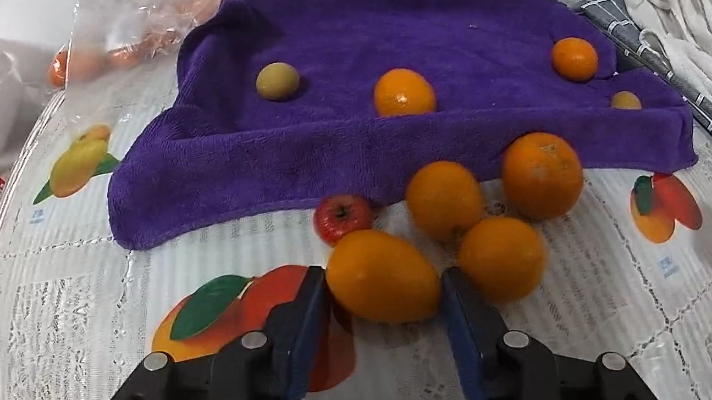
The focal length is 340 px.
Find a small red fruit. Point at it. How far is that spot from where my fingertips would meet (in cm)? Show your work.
Where the fingertips would meet: pixel (384, 277), depth ~ 13.1 cm
Small red fruit: pixel (338, 216), depth ~ 12.9 cm
Forward = object depth - fingertip depth = 12.9 - 13.1 = -0.2 cm
Right of the fingertips ~ -1.7 cm
Down from the fingertips ~ -2.4 cm
Distance = sqrt(forward**2 + right**2 + down**2) = sqrt((-0.2)**2 + (-1.7)**2 + (-2.4)**2) = 2.9 cm
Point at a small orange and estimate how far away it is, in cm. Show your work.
Position in the image: (403, 92)
Edges: (374, 93), (432, 89)
Apparent size = sqrt((432 - 374)**2 + (93 - 89)**2) = 58 px
Physical size ~ 3.0 cm
Distance = focal length * physical size / apparent size = 340 * 3.0 / 58 = 17.6 cm
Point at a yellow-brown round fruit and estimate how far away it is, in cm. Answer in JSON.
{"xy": [378, 275], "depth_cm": 10.5}
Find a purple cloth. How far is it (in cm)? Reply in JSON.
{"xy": [228, 154], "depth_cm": 12.6}
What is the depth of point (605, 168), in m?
0.179
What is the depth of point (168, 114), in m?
0.129
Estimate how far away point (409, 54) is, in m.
0.236
